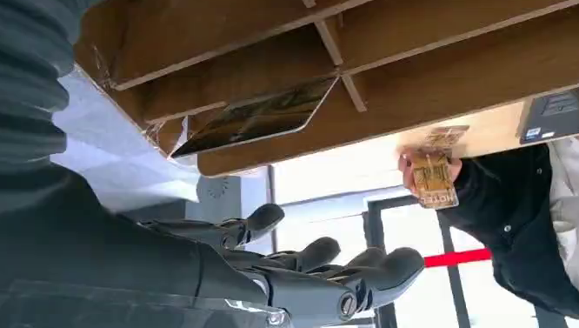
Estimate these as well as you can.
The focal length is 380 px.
| measured depth of the brown card @ [434, 184] (feet) | 1.7 |
| point [369, 241] camera depth (feet) | 11.5 |
| camera distance point [395, 316] minus point [519, 33] (feet) | 9.7 |
| point [410, 215] depth beyond point [413, 321] (feet) | 1.5 |
| point [466, 101] distance from viewpoint (feet) | 0.5 |
| point [376, 31] depth estimate (feet) | 0.5 |
| the brown card @ [434, 184] to point [410, 215] straight line (feet) | 10.3 |
